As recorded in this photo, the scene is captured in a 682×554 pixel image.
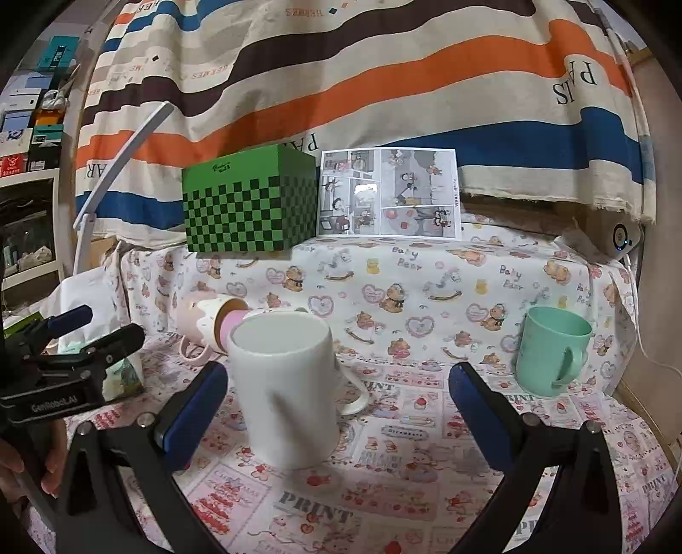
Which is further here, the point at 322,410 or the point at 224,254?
the point at 224,254

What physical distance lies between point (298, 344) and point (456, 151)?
0.389m

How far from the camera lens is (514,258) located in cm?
25.9

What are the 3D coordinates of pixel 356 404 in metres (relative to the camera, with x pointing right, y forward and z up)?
(0.017, 0.235, -0.113)

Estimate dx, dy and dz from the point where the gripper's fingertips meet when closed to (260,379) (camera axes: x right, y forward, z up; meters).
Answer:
(-0.049, 0.019, -0.020)

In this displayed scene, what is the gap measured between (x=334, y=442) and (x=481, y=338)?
22.2 centimetres

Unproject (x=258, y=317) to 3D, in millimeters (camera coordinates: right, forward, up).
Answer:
(-62, 195, -23)

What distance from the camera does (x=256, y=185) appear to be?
0.952 ft

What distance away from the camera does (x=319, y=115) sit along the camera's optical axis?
1.276 feet

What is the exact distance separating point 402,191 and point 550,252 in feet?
0.814

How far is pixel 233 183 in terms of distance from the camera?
29.7cm

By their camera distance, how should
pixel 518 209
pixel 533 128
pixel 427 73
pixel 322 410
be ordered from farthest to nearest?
pixel 518 209 → pixel 427 73 → pixel 533 128 → pixel 322 410

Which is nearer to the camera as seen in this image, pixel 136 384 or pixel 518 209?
pixel 136 384

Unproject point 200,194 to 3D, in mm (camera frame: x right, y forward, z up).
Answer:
(-195, 315, 131)

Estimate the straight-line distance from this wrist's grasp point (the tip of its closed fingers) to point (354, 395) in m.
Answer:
0.160

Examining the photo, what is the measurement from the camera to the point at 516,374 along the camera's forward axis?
259 millimetres

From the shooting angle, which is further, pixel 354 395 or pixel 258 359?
pixel 354 395

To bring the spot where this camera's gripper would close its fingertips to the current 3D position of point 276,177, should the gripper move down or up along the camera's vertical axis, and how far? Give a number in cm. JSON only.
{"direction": "up", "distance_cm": 16.5}

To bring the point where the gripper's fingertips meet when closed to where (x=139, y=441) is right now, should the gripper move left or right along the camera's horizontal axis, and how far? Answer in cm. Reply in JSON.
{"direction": "left", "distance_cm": 6.1}

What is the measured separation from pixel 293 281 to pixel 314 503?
263 millimetres

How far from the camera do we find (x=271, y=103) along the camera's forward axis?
0.337 meters

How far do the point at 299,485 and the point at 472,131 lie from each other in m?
0.472

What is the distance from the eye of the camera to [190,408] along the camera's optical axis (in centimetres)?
7.3

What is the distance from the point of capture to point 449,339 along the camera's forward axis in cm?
31.0

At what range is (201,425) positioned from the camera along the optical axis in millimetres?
77

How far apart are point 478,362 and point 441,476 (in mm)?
192

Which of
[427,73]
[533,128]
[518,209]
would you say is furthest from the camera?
[518,209]
